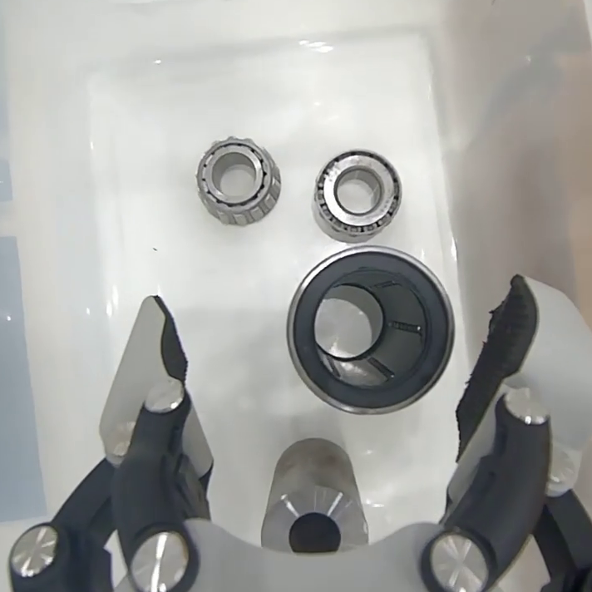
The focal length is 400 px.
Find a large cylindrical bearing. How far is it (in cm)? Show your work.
Location: (239, 180)
Opposite edges: (225, 140), (252, 222)
Size in pixels = √((252 - 225)² + (222 - 140)²) = 86 px
Actual size ≈ 3.7 cm
Distance = focal length · actual size / size in pixels = 400 · 3.7 / 86 = 17.2 cm
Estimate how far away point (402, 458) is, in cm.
18.8
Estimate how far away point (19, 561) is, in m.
0.066
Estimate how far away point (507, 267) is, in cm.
16.0
